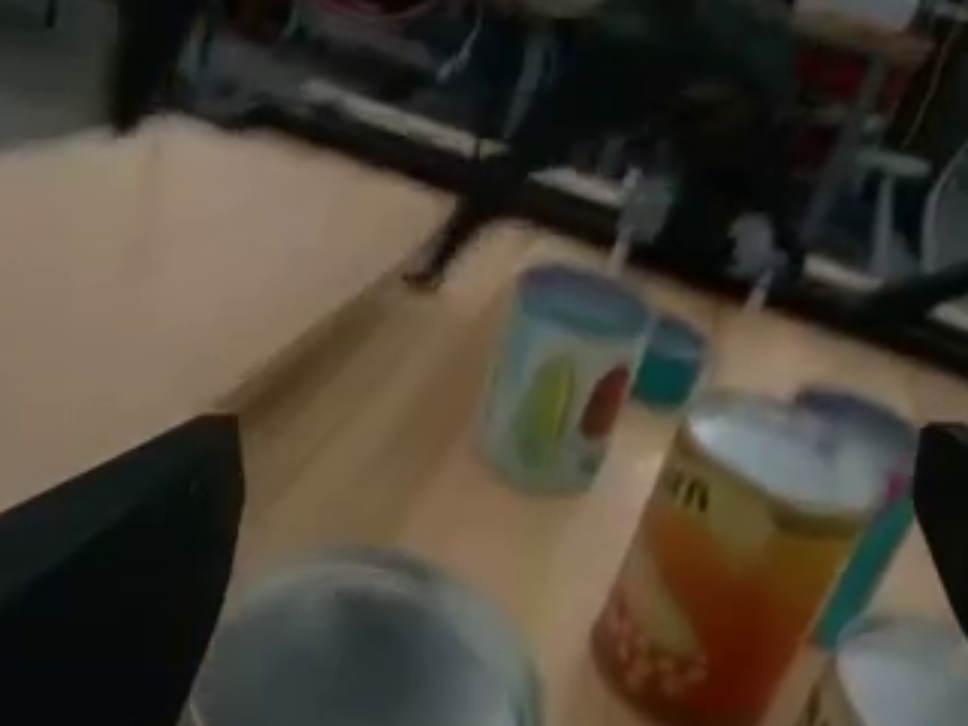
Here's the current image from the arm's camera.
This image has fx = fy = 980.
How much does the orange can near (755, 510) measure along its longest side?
About 11.2 cm.
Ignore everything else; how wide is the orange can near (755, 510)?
About 5.8 cm.
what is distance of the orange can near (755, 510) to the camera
About 28.5 cm.
